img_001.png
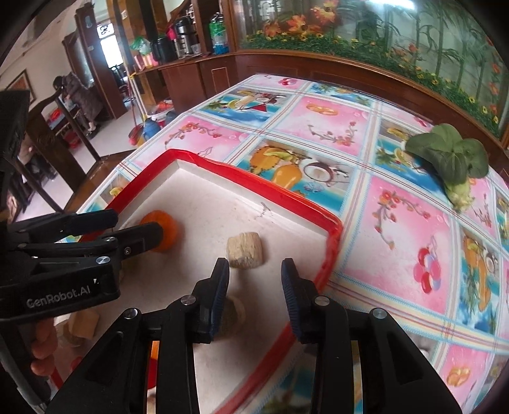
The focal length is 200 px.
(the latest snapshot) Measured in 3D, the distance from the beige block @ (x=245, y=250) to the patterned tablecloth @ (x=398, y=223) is 5.8 in.
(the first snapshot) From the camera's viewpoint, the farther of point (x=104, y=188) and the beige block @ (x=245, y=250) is point (x=104, y=188).
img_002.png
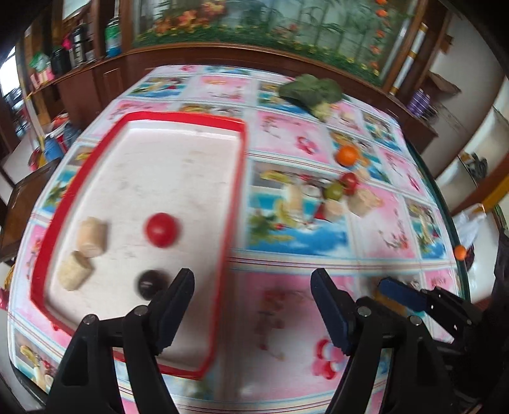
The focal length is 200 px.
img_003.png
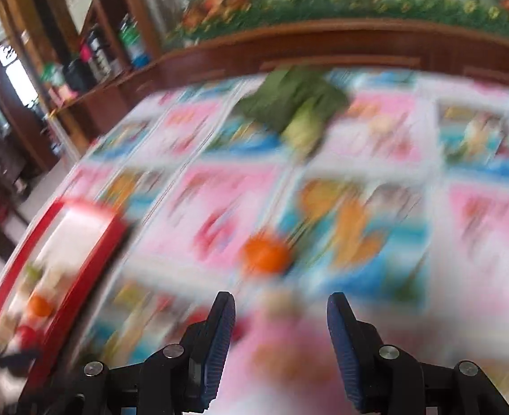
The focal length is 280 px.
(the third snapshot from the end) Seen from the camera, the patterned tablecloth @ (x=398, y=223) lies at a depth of 6.0 in.
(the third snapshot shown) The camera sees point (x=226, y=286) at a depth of 8.0 in.
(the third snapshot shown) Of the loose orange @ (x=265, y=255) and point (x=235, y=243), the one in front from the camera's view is the loose orange @ (x=265, y=255).
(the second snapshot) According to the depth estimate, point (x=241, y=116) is 12.0 in from the camera.
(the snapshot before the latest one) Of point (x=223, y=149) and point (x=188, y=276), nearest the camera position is point (x=188, y=276).
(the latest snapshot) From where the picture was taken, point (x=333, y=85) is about 10.3 in away.
